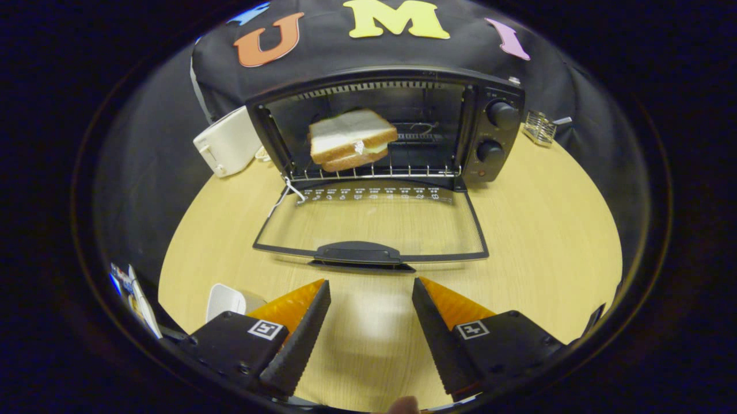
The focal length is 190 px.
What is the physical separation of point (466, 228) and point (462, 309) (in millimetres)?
147

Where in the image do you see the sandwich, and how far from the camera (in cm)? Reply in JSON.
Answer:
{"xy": [351, 140], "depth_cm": 19.3}

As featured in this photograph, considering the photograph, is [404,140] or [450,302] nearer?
[450,302]

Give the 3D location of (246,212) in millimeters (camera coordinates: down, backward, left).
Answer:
(6, -282, 235)

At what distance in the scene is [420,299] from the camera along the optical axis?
11.5 centimetres

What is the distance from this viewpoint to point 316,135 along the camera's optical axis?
21.1 centimetres

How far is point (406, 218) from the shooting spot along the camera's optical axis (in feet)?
0.773

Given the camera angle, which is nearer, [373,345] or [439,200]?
[373,345]

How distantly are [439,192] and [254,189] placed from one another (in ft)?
1.142

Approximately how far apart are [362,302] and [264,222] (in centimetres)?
20.7

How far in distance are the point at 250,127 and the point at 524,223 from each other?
63.1cm

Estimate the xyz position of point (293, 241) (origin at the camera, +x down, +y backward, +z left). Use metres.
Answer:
(0.049, -0.229, 0.108)

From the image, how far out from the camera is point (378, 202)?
259 mm

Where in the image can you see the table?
(535, 229)

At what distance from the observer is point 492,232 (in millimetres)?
206

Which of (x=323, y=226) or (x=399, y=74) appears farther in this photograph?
(x=323, y=226)

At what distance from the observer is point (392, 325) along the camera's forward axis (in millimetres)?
147

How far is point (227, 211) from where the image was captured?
0.294m

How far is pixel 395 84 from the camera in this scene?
5.83 inches
